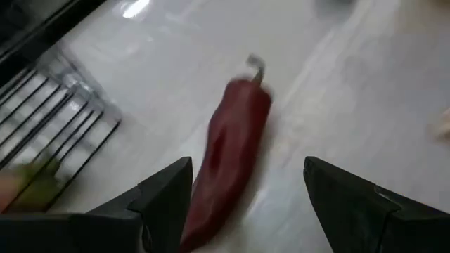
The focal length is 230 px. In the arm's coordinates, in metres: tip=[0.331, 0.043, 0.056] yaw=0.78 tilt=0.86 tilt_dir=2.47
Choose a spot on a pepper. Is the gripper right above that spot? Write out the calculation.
Pepper: at (232, 150)
Spot straight below the gripper: (254, 197)
Offset right in the image ≈ -0.011 m
Offset up in the image ≈ 0.024 m
Image right, in the arm's axes = (cos(yaw), sin(yaw)) = (cos(0.78), sin(0.78)) = (0.711, 0.703)
Image up, in the arm's axes = (-sin(yaw), cos(yaw)) = (-0.703, 0.711)
Move = offset right × image right + offset up × image up = -0.011 × (0.711, 0.703) + 0.024 × (-0.703, 0.711) = (-0.025, 0.009) m
Goal = tip + move = (0.331, 0.043) + (-0.025, 0.009) = (0.306, 0.052) m
Distance to move = √((-0.025)² + 0.009²) = 0.027 m
Lined up (within 0.02 m)? 0.027 ≥ 0.02, so no
